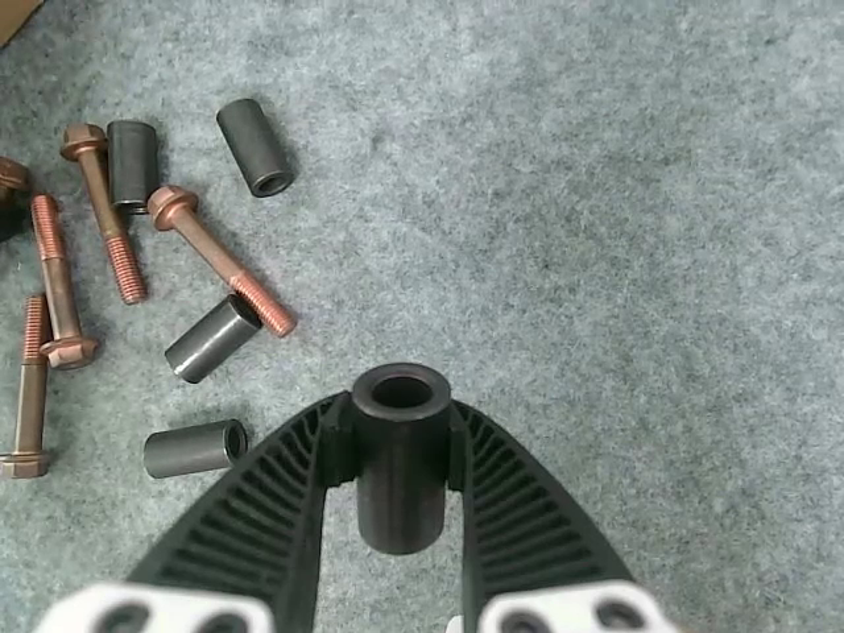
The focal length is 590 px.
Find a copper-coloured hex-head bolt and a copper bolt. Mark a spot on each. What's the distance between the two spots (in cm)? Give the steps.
Copper-coloured hex-head bolt: at (172, 205), depth ≈ 23.3 cm
Copper bolt: at (83, 148), depth ≈ 24.3 cm
Offset across the image ≈ 4.7 cm
Depth offset = 24.3 − 23.3 = 1.0 cm
Total distance = √(offset across the image² + depth offset²) = √(4.7² + 1.0²) = 4.8 cm
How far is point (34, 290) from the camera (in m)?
0.256
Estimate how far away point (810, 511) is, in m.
0.205
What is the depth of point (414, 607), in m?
0.224
